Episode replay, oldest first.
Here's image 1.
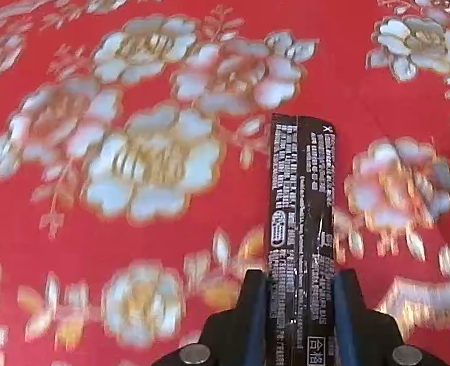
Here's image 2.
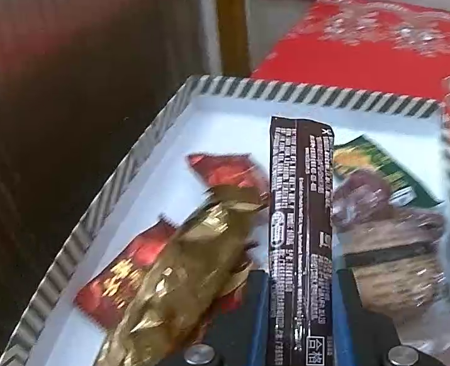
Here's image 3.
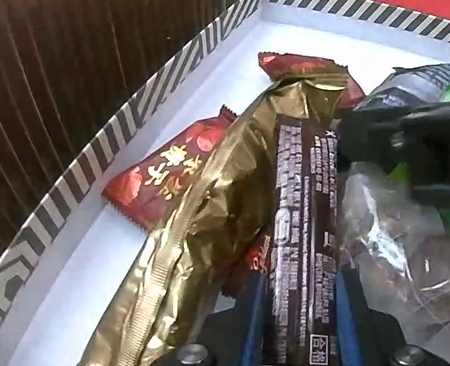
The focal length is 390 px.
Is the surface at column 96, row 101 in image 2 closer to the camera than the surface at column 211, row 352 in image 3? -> no
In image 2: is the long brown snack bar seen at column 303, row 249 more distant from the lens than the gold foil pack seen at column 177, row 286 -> no
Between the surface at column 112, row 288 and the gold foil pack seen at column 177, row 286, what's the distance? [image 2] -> approx. 49 mm
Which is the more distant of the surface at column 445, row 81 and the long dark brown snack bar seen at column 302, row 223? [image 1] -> the surface at column 445, row 81
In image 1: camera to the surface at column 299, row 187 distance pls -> approx. 137 mm
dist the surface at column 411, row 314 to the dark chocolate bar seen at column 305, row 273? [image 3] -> approx. 37 mm
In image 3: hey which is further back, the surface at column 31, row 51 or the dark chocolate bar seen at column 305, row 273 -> the surface at column 31, row 51
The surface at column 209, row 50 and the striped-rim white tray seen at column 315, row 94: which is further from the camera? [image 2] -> the surface at column 209, row 50
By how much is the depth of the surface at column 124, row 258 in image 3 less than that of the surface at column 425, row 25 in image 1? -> 35 mm
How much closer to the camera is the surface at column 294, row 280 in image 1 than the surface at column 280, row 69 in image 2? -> 306 mm
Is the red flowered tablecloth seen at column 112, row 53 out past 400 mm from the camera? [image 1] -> no
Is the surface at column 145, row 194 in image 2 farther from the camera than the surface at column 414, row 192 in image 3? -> yes
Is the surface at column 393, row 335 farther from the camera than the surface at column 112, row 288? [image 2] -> no
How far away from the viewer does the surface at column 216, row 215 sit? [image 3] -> approx. 135 mm
